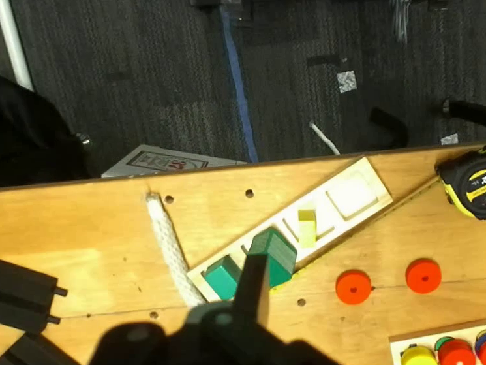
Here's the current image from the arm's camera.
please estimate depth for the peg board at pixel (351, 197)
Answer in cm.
47.6cm.

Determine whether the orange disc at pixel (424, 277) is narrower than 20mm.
No.

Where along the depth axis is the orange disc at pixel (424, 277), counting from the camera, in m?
0.502m.

